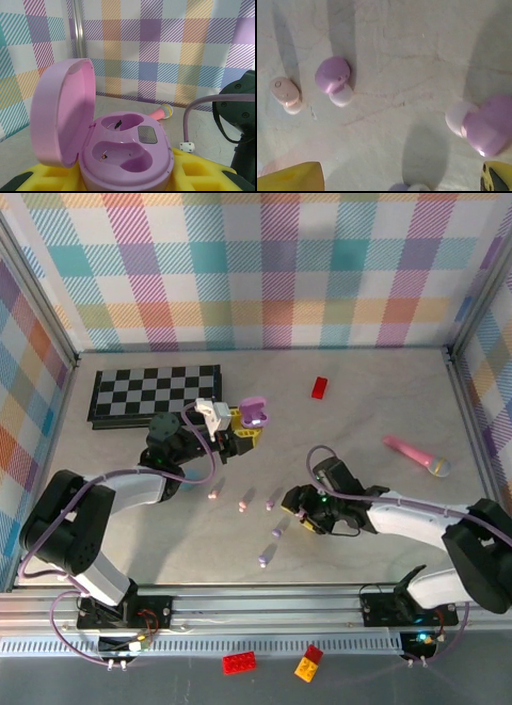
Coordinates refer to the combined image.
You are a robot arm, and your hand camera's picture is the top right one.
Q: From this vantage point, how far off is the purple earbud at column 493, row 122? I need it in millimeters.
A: 83 mm
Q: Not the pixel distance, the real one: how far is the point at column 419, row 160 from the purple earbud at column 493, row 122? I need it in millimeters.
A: 58 mm
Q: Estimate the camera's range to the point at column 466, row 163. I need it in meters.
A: 0.112 m
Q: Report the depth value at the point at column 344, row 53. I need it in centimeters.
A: 13.6 cm
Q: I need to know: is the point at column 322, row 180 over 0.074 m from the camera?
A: yes
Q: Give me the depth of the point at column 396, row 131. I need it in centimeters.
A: 13.5 cm
